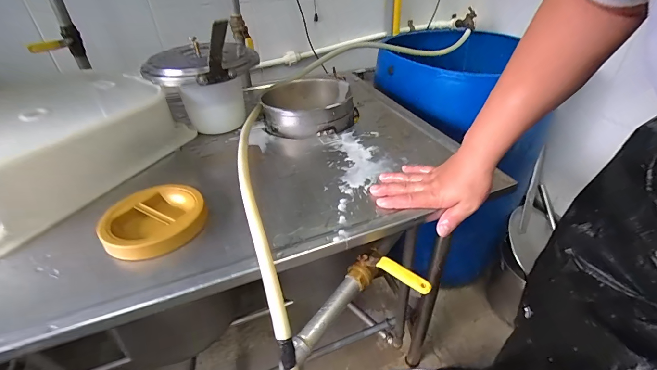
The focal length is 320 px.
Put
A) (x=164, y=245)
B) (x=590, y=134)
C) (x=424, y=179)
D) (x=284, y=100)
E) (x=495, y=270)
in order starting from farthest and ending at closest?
1. (x=495, y=270)
2. (x=590, y=134)
3. (x=284, y=100)
4. (x=424, y=179)
5. (x=164, y=245)

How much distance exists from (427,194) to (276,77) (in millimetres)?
878

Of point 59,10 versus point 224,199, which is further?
point 59,10

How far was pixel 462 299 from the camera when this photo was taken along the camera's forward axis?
119.0 cm

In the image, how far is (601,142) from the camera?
106.0cm

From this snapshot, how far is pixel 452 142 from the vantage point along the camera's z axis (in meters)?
0.634

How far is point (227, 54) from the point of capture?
2.181 feet

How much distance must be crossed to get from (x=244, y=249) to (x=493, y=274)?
1.126 m

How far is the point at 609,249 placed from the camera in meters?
0.490

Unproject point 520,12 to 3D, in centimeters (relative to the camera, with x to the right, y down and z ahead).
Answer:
(79.1, -71.4, 129.6)

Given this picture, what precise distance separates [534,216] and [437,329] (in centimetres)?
52.2

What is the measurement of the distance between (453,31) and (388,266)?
1098 millimetres

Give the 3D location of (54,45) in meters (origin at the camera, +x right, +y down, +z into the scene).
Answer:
(-0.657, -0.334, 0.771)

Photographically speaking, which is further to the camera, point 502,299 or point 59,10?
point 502,299

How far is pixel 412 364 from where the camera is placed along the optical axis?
3.371 ft

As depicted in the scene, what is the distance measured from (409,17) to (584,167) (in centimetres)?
83.1

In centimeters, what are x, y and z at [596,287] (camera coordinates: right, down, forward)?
(41.1, 15.8, 48.0)

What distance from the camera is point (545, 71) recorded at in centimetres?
39.3

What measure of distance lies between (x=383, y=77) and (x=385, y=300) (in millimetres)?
803

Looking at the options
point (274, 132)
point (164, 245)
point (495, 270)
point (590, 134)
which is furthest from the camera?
point (495, 270)

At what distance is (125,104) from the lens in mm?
680

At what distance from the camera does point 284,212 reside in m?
0.495

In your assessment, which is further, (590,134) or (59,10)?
(590,134)
